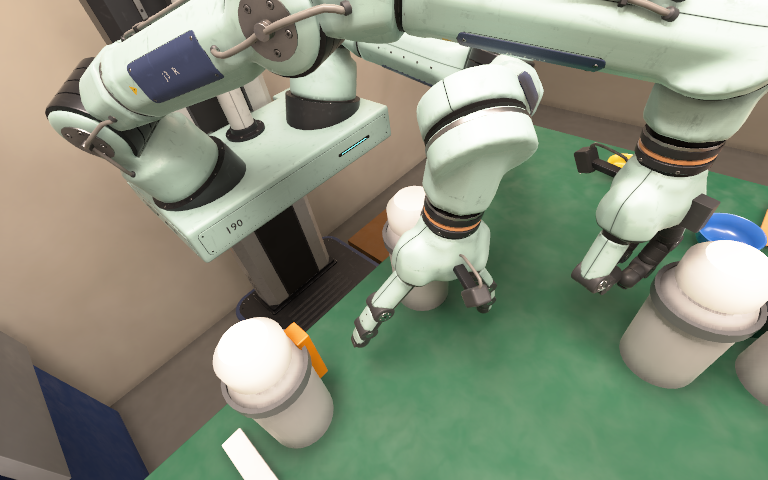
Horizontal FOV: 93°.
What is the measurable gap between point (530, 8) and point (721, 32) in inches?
4.72

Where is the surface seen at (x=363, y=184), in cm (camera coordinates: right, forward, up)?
(-10.9, 195.0, 29.5)

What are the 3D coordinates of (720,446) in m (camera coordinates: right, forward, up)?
(0.391, 0.427, -0.240)

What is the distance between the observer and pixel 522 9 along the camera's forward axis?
261mm

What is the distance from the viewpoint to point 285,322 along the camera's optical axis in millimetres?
1256

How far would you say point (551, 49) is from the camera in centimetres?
27.8

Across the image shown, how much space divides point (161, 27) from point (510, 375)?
0.600 meters

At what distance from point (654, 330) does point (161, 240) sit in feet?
4.568

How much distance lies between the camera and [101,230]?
3.722ft

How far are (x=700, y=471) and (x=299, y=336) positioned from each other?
1.568 feet

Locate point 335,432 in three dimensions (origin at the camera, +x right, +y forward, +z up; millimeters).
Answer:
(-65, 495, -259)

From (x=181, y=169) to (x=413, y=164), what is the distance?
1.710m

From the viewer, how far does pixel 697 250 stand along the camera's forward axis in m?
0.382

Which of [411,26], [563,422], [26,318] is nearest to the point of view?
[411,26]

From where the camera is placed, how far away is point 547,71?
2373 millimetres

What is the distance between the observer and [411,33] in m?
0.311

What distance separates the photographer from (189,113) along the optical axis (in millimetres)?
813

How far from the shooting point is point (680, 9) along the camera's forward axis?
0.238 m

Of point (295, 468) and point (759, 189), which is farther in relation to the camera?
point (759, 189)

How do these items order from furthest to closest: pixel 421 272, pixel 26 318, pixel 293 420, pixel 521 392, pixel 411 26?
pixel 26 318 > pixel 521 392 > pixel 293 420 > pixel 421 272 > pixel 411 26

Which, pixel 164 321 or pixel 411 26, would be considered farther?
pixel 164 321

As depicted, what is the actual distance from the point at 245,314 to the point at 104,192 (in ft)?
1.870

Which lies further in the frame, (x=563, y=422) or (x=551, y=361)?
(x=551, y=361)
